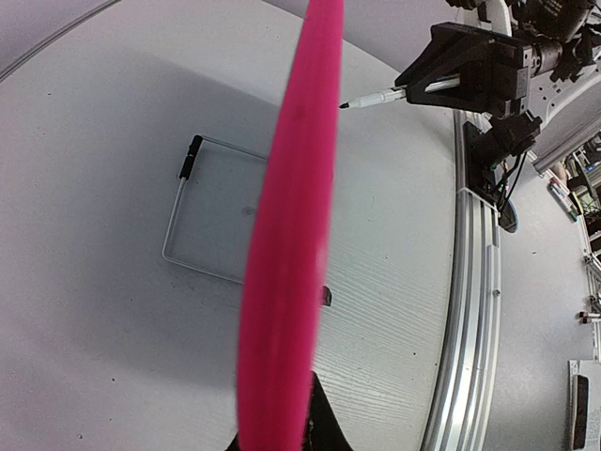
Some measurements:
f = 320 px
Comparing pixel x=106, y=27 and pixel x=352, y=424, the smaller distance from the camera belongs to pixel x=352, y=424.
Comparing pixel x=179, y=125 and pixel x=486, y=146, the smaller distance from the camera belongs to pixel x=179, y=125.
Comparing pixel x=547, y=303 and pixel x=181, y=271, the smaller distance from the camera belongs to pixel x=181, y=271.
